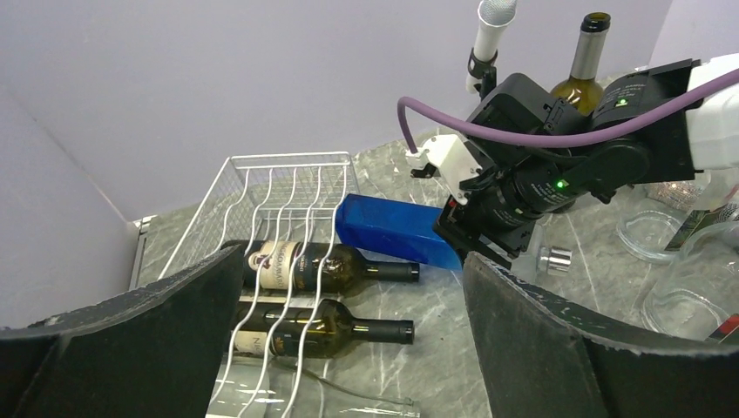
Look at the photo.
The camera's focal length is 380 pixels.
To reach the blue bottle seen at (383, 225), the hand has to go right.
Compared with the fingertips, the dark green wine bottle seen at (349, 269) sits off to the side by 2.2cm left.
Relative to the camera, the blue bottle seen at (383, 225) sits at a depth of 50.6cm.
